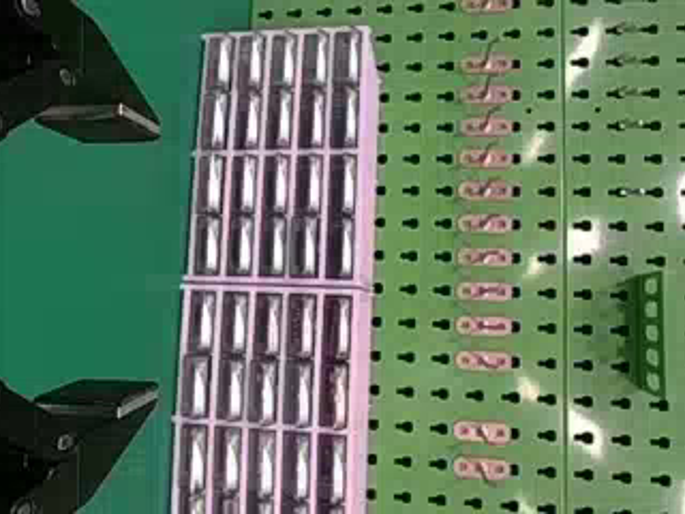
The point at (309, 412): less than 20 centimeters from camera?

nope

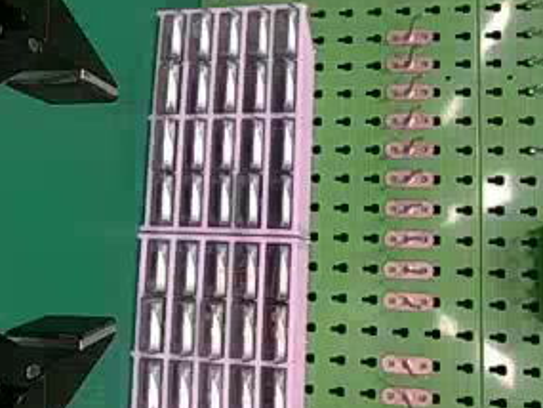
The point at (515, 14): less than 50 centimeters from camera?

nope

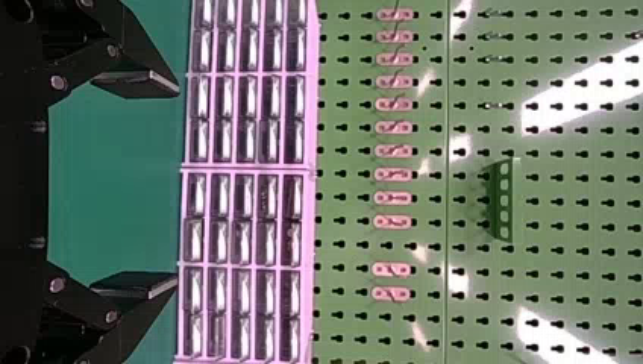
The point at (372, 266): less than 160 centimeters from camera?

yep

